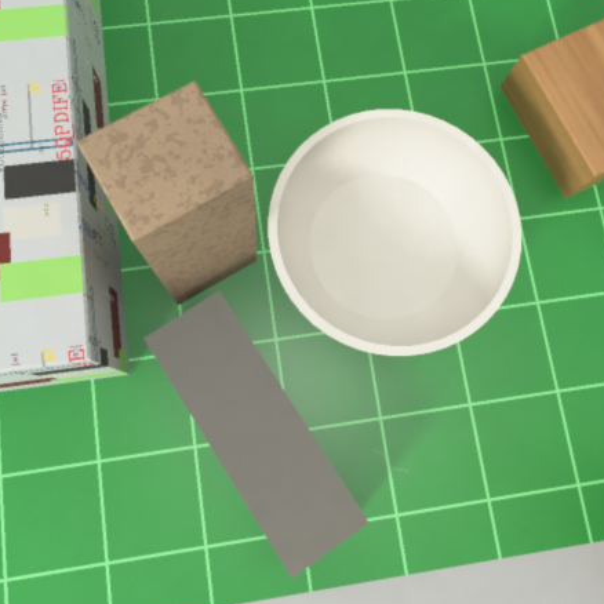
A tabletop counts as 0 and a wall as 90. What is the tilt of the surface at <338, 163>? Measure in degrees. 54 deg
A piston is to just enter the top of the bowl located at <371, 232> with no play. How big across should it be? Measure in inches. 3 inches
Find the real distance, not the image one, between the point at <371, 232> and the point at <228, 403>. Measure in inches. 3 inches
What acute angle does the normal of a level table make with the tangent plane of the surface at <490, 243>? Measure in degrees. 28 deg
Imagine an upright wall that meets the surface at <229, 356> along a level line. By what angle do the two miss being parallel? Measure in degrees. 90 deg
